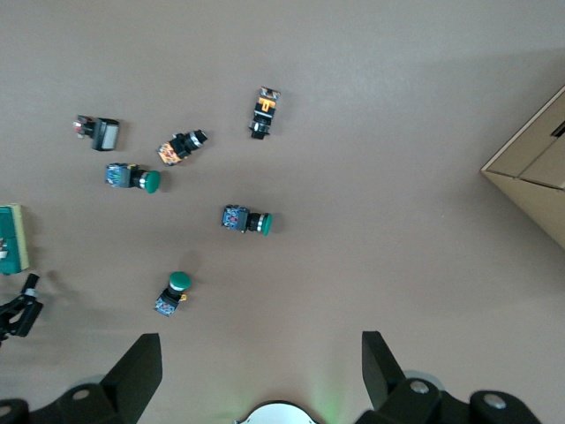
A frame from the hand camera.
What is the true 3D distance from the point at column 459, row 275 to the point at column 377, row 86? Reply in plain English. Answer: roughly 14.0 inches
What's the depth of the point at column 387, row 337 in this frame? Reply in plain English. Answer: I'd say 25.0 inches.
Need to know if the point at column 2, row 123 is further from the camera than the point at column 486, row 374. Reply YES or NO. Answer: NO
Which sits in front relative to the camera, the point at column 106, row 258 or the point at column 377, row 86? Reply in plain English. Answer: The point at column 377, row 86, by the look of it.
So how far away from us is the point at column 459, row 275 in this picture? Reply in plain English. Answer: I'd estimate 23.5 inches.
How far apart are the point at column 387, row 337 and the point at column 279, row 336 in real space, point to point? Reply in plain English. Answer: They're about 8.0 inches apart.
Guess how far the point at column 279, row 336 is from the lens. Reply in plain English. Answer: Maybe 25.3 inches.
